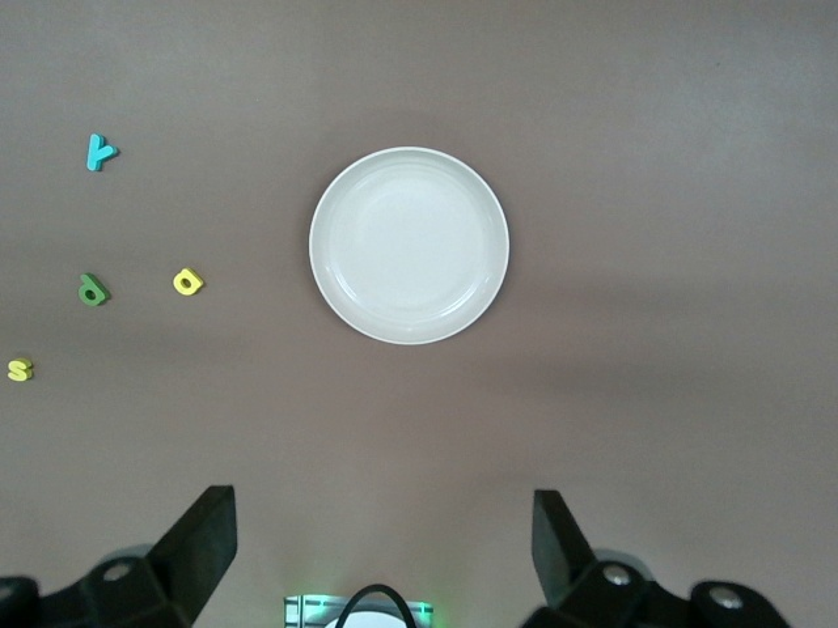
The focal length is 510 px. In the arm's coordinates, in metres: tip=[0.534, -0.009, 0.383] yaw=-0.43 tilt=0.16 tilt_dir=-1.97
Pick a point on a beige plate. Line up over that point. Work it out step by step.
Beige plate: pixel (409, 246)
Where the gripper would land: (406, 273)
Offset right in the image ~ 0.004 m
Offset up in the image ~ 0.028 m
Image right, in the arm's axes = (cos(yaw), sin(yaw)) = (cos(-0.43), sin(-0.43)) = (0.909, -0.417)
Image up, in the arm's axes = (-sin(yaw), cos(yaw)) = (0.417, 0.909)
Move = offset right * image right + offset up * image up = 0.004 * (0.909, -0.417) + 0.028 * (0.417, 0.909) = (0.015, 0.024) m
Target = tip + move = (0.534, -0.009) + (0.015, 0.024) = (0.549, 0.015) m
Distance to move = sqrt(0.015**2 + 0.024**2) = 0.028 m
Lined up before moving (within 0.02 m)? 0.028 >= 0.02, so no
